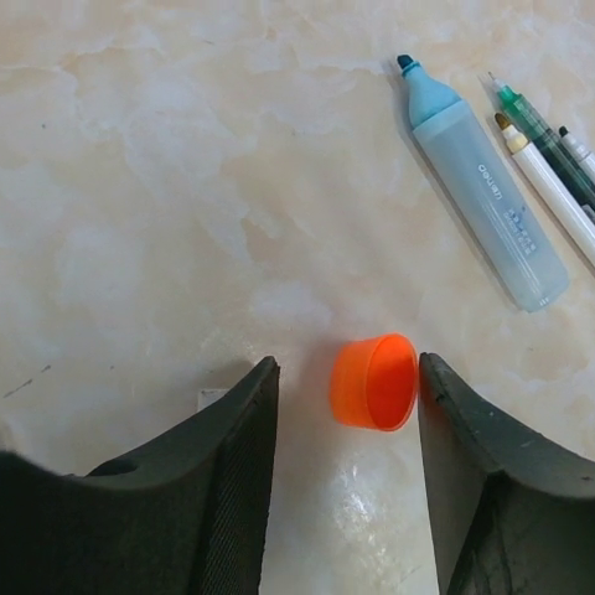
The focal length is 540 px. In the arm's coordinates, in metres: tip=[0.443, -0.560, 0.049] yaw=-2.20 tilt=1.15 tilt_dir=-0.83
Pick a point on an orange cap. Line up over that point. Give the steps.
Orange cap: at (374, 371)
Where the gripper would land: (346, 368)
Gap right in the image ≈ 0.005 m
Gap up in the image ≈ -0.001 m
Image right, in the arm's axes = (cos(yaw), sin(yaw)) = (cos(-2.20), sin(-2.20)) = (-0.589, -0.808)
Image up, in the arm's axes = (-sin(yaw), cos(yaw)) = (0.808, -0.589)
Move = gap right × image right + gap up × image up = 0.005 × (-0.589, -0.808) + (-0.001) × (0.808, -0.589) = (-0.004, -0.003) m
Goal = tip + move = (0.443, -0.560) + (-0.004, -0.003) = (0.439, -0.563) m
Length of the move = √((-0.004)² + (-0.003)²) = 0.005 m
Lined up before the move (within 0.02 m)? 0.005 < 0.02, so yes
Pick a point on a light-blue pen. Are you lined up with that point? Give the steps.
Light-blue pen: at (446, 130)
Where the gripper would land: (346, 368)
Gap right in the image ≈ 0.037 m
Gap up in the image ≈ 0.084 m
Image right, in the arm's axes = (cos(yaw), sin(yaw)) = (cos(-2.20), sin(-2.20)) = (-0.589, -0.808)
Image up, in the arm's axes = (-sin(yaw), cos(yaw)) = (0.808, -0.589)
Move = gap right × image right + gap up × image up = 0.037 × (-0.589, -0.808) + 0.084 × (0.808, -0.589) = (0.046, -0.079) m
Goal = tip + move = (0.443, -0.560) + (0.046, -0.079) = (0.489, -0.639) m
Length of the move = √(0.046² + (-0.079)²) = 0.091 m
Lined up (within 0.02 m)? 0.091 ≥ 0.02, so no
